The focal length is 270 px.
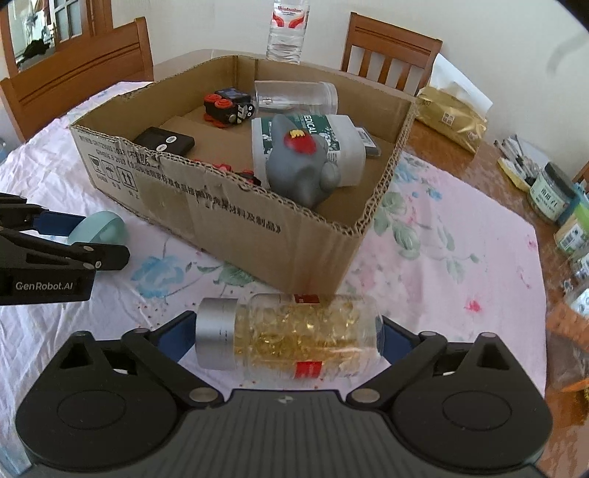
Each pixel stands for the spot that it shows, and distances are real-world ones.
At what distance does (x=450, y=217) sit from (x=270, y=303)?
223 mm

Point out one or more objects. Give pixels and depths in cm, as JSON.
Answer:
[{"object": "softgel bottle", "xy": [290, 336], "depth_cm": 11.3}]

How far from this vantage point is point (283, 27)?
34.2 centimetres

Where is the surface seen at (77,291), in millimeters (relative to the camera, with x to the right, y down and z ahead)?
(-105, 20, 109)

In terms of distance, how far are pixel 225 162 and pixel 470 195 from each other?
28.5 cm

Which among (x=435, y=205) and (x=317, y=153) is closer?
(x=317, y=153)

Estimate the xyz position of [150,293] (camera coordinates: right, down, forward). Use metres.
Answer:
(-0.092, 0.029, 0.171)

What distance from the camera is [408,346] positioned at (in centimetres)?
9.5

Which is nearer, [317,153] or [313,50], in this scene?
[317,153]

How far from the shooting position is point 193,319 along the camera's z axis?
0.399 feet

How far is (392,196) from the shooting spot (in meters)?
0.252

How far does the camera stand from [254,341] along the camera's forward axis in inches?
4.41

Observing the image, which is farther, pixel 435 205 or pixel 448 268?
pixel 435 205

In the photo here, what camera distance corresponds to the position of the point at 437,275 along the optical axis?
0.201m

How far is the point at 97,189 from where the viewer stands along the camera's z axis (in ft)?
0.727

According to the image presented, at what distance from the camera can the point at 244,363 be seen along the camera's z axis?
11.4cm

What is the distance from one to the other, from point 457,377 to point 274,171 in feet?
0.433

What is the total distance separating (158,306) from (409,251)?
0.197m
